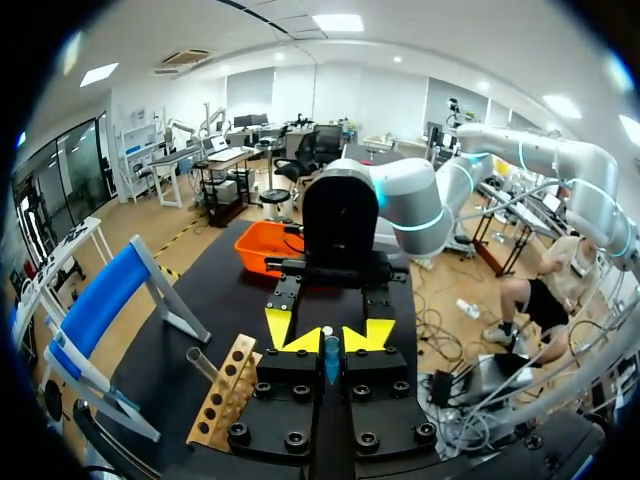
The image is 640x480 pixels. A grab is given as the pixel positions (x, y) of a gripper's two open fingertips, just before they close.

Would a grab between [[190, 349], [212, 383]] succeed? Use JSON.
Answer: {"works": true}

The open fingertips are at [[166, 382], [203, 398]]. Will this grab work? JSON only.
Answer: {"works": false, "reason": "misses"}

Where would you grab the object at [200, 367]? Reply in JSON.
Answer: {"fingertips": [[193, 374], [213, 353]]}

